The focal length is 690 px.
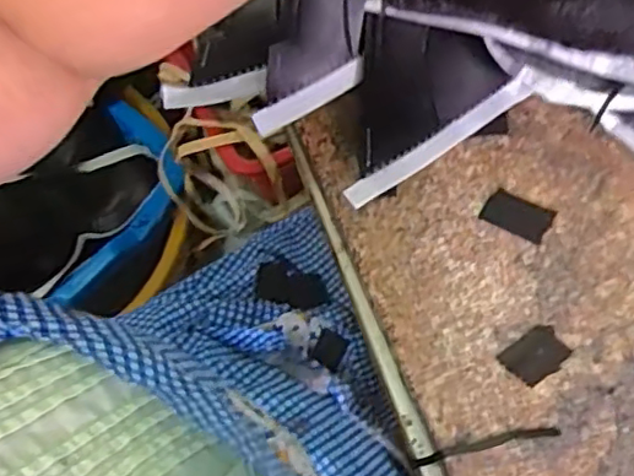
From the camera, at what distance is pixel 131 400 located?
0.271m

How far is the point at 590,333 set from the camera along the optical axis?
1.424ft

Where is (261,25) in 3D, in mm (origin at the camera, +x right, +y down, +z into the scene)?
(-39, -155, 519)

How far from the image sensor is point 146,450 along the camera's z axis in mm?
260

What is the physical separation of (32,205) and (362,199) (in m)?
0.699

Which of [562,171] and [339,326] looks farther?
[339,326]

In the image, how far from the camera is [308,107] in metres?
0.492

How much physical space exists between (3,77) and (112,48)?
0.044m

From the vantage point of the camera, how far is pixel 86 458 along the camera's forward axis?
0.243 m

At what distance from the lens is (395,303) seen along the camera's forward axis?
1.468 ft

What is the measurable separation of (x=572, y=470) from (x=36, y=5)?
1.215ft

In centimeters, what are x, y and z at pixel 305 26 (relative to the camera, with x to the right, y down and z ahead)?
(-0.7, -14.1, 47.2)

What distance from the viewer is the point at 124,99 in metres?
0.956

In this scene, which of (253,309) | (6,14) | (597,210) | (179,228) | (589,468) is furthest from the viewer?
(179,228)

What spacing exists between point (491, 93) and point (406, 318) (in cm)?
17.3

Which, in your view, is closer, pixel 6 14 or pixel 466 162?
pixel 6 14

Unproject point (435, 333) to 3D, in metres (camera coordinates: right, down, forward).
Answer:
(0.077, 0.061, 0.440)

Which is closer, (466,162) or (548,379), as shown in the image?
(548,379)

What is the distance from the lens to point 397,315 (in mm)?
444

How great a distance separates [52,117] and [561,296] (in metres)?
0.317

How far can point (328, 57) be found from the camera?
489mm

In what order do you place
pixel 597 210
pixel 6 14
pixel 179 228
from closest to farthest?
pixel 6 14
pixel 597 210
pixel 179 228

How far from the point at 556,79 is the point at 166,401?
1.028 feet
